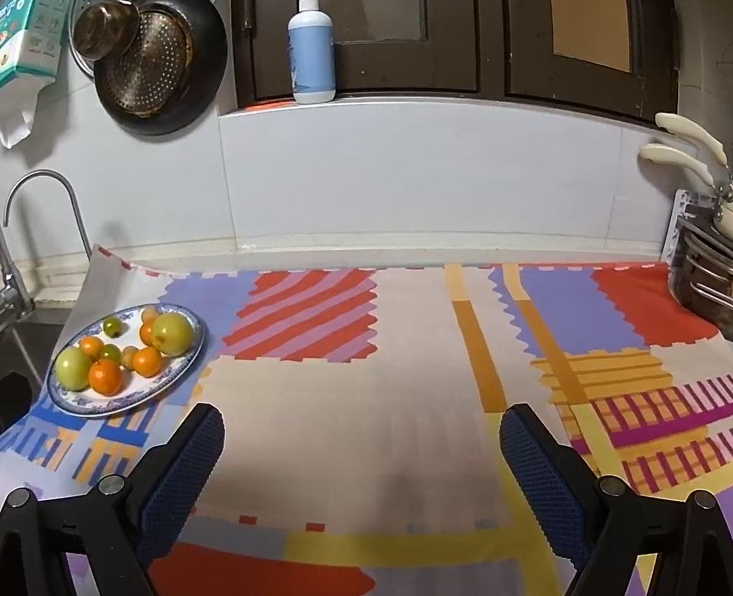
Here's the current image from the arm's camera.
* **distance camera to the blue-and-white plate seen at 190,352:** 15.0 inches
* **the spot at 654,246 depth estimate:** 20.2 inches
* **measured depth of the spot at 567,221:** 20.1 inches
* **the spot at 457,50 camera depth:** 17.8 inches
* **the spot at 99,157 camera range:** 18.6 inches
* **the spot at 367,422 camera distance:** 12.3 inches
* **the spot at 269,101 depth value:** 19.4 inches
